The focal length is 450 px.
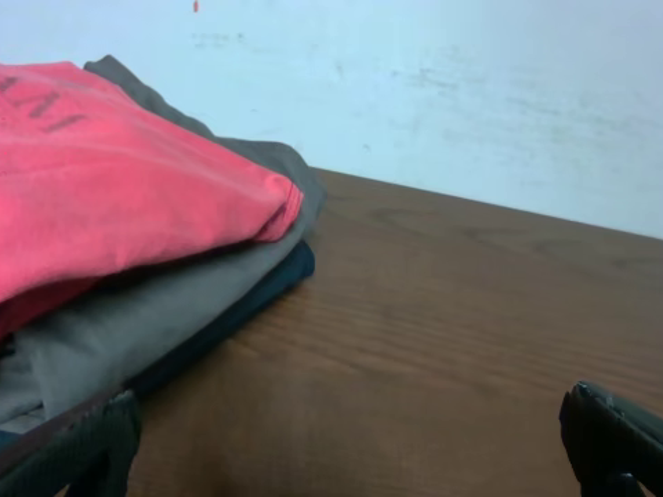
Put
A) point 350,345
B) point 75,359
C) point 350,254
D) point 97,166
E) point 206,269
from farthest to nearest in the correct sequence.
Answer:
point 350,254, point 350,345, point 206,269, point 97,166, point 75,359

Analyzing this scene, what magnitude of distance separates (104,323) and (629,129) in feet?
2.08

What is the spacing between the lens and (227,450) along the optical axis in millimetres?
257

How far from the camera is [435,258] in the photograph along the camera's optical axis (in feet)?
1.55

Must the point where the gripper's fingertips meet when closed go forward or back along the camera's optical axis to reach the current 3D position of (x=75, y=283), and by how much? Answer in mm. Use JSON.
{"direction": "forward", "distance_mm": 105}

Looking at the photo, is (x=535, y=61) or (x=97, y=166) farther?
(x=535, y=61)

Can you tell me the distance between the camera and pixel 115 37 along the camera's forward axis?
1.802 ft

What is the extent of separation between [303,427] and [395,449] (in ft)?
0.19

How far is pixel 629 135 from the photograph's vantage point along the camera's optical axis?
0.56 meters

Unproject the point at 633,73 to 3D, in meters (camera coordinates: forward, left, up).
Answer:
(0.526, -0.368, 0.213)

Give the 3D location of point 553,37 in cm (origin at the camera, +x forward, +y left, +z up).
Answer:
(51.3, -26.1, 24.8)

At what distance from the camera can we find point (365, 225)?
1.654 feet

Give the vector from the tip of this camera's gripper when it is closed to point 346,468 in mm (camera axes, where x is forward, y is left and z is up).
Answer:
(164, -5, -94)

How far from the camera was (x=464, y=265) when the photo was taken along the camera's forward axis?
18.50 inches

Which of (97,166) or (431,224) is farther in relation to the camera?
(431,224)

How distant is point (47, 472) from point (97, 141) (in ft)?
0.62

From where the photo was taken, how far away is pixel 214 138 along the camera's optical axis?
358 millimetres

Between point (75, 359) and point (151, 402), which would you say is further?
point (151, 402)

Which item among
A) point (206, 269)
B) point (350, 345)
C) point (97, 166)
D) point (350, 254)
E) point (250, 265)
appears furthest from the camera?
point (350, 254)

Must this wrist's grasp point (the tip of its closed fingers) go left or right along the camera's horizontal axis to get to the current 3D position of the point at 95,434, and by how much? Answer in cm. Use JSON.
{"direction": "left", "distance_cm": 4.5}

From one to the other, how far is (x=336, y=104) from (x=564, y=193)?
13.40 inches

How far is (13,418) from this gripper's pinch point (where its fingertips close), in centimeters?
16.9

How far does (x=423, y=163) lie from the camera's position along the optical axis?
23.81 inches

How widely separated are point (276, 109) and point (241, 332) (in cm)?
34.3

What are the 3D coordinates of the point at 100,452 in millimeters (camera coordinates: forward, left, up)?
(82, 42, -37)

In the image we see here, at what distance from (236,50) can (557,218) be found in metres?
0.49

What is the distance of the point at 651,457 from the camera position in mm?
67
